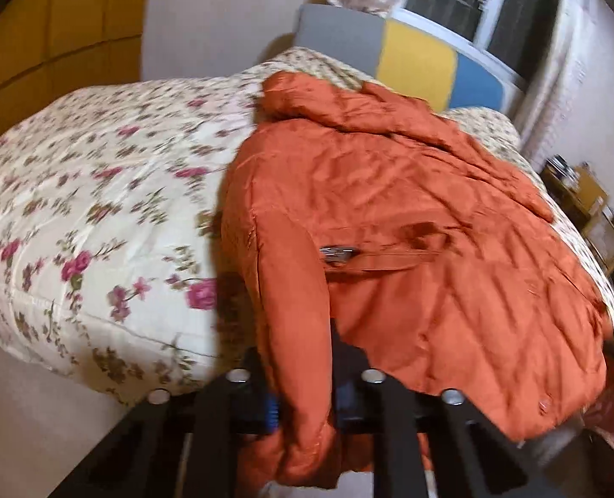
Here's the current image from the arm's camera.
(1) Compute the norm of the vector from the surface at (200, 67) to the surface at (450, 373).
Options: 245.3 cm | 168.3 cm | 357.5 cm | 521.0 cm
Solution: 168.3 cm
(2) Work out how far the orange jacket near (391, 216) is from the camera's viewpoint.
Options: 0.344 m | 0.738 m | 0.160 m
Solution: 0.160 m
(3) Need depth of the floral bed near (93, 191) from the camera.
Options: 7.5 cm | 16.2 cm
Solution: 16.2 cm
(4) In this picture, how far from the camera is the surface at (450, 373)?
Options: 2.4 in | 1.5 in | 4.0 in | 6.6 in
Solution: 4.0 in
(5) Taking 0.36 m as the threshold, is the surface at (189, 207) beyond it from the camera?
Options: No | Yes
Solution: No
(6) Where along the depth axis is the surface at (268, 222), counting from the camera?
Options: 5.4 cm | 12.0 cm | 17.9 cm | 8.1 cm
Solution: 12.0 cm
